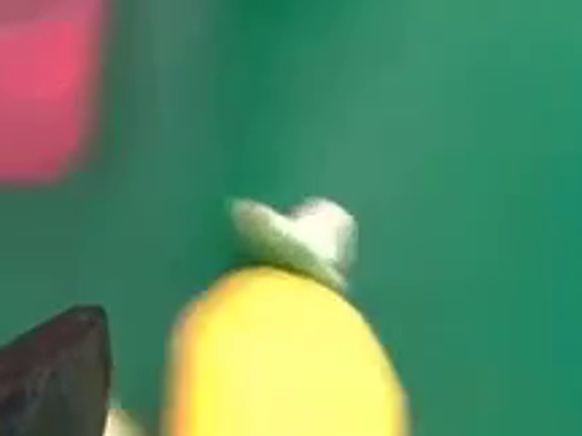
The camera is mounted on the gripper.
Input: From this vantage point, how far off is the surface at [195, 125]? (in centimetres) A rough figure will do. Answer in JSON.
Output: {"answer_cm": 26}
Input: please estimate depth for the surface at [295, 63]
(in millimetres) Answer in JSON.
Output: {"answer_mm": 278}
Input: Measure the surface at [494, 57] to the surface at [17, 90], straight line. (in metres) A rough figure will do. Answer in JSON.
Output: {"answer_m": 0.16}
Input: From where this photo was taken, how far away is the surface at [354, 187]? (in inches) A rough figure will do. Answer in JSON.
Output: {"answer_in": 10}
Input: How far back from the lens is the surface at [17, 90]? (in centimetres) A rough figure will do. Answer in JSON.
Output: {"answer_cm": 20}
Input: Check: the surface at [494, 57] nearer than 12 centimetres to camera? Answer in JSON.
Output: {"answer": false}
